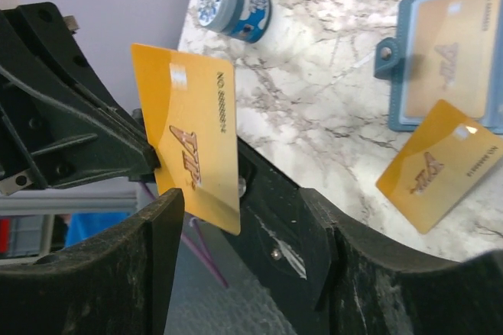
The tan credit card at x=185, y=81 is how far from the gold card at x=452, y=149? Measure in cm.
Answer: 18.6 centimeters
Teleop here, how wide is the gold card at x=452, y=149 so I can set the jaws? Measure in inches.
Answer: 2.1 inches
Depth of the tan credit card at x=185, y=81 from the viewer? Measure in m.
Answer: 0.133 meters
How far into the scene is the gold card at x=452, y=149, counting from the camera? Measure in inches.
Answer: 8.7 inches
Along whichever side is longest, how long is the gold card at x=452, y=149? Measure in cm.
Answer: 8.3 centimeters
